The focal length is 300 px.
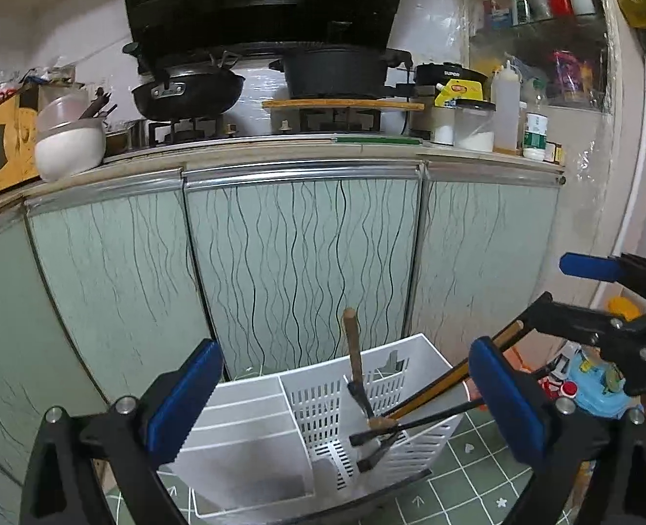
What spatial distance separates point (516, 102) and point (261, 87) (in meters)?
0.820

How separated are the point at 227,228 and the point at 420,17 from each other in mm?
1092

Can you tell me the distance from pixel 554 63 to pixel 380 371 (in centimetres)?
97.1

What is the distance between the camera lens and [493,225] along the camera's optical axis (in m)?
0.602

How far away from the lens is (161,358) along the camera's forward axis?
641mm

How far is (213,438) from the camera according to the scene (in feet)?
0.547

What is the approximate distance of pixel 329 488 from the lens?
20.0 centimetres

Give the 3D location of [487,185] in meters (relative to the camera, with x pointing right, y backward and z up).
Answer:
(0.349, -0.557, 0.166)

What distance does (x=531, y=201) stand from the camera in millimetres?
596

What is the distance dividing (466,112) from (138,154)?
0.739 m

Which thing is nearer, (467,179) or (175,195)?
(175,195)

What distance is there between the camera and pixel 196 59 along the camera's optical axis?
26.06 inches

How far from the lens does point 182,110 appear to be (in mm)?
617

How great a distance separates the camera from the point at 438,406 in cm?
23.6

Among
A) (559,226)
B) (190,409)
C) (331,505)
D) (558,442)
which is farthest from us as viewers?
(559,226)

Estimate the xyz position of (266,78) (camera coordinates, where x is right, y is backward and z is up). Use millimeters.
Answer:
(-212, -907, 647)

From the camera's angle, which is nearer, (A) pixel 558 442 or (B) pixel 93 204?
(A) pixel 558 442

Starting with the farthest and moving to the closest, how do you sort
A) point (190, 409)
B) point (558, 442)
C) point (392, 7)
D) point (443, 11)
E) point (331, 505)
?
1. point (443, 11)
2. point (392, 7)
3. point (331, 505)
4. point (190, 409)
5. point (558, 442)

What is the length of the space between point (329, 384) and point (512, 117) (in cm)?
73.3

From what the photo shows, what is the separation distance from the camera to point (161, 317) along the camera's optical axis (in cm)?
59.3

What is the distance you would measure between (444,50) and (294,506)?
1366 millimetres

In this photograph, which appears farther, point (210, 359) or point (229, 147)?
point (229, 147)

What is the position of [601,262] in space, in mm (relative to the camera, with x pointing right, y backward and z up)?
(214, -156, -1)
